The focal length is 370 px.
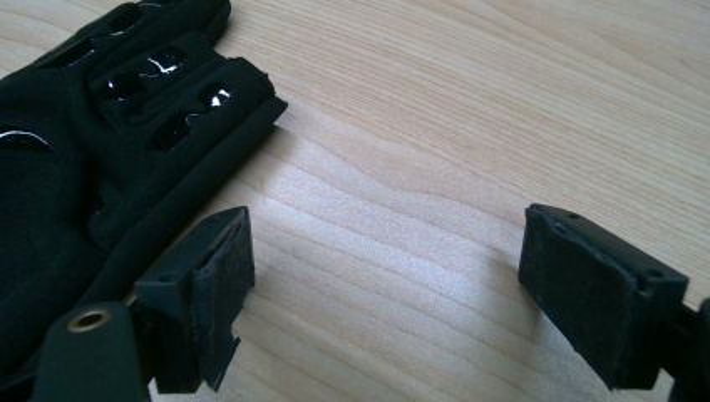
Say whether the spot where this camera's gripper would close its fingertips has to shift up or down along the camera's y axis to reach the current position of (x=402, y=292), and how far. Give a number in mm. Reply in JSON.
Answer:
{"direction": "down", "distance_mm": 19}

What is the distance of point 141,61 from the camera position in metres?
0.127

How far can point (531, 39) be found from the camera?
0.155 meters

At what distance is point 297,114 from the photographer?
0.439ft

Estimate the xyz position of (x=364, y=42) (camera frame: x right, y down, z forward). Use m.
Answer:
(0.004, -0.067, 0.154)

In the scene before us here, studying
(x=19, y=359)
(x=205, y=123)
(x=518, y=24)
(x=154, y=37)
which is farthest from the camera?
(x=518, y=24)

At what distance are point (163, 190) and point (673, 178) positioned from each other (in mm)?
162

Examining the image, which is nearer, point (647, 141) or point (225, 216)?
point (225, 216)

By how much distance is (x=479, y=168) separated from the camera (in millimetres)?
122

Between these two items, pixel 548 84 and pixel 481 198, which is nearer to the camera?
pixel 481 198

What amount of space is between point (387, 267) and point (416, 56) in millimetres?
92

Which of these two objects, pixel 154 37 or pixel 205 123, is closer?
pixel 205 123

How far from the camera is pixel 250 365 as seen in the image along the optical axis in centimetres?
9.2

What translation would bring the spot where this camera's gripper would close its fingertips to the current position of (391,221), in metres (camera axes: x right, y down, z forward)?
(0.002, 0.000, 0.000)

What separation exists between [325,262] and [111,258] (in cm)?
5.8

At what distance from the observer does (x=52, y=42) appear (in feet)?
0.504

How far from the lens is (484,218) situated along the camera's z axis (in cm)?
11.3

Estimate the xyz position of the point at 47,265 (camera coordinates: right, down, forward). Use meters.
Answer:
(-0.080, 0.017, 0.094)

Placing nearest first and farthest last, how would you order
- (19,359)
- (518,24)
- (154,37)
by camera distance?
(19,359) → (154,37) → (518,24)

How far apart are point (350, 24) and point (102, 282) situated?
13.5cm

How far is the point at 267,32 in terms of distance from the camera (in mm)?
157

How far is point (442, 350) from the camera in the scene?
94mm

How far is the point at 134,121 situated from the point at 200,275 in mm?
75

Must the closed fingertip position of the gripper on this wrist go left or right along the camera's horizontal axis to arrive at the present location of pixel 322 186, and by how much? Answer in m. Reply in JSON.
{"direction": "left", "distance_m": 0.019}

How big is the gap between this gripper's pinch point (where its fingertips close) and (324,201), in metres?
0.020

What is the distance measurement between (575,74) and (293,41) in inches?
4.54

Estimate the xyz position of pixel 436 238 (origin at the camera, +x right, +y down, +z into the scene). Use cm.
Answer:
(2.5, 1.1, 11.0)
